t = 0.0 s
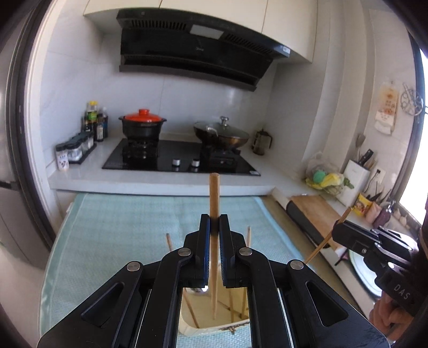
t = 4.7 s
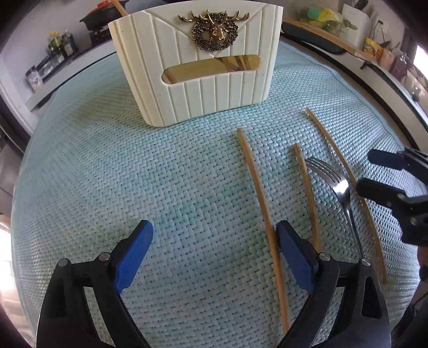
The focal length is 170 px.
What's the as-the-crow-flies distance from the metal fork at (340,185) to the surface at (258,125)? 10.1 centimeters
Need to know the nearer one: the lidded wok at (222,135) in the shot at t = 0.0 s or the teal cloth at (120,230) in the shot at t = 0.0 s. The teal cloth
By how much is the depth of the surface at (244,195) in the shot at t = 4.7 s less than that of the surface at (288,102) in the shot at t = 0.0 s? 78.2 centimeters
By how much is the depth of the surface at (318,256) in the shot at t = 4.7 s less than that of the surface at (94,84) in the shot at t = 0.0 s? 64.8 centimeters
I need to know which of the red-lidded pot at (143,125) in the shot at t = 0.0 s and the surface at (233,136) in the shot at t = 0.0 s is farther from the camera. The surface at (233,136) in the shot at t = 0.0 s
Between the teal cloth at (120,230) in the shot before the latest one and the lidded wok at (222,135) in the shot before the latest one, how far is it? 56.7 centimeters
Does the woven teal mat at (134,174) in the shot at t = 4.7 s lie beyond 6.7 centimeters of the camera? Yes
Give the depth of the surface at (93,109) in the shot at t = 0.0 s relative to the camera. 72.7 centimeters
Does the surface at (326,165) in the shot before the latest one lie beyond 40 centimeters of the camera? Yes
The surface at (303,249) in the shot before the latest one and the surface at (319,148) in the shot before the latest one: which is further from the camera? The surface at (319,148) in the shot before the latest one
